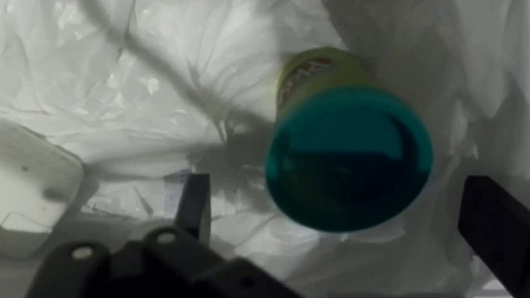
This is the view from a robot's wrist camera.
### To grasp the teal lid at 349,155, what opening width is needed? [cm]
5.0 centimeters.

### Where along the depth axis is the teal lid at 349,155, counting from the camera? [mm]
148 millimeters.

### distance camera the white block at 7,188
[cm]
18.5 centimeters.

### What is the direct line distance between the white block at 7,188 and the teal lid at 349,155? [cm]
13.3 centimeters.

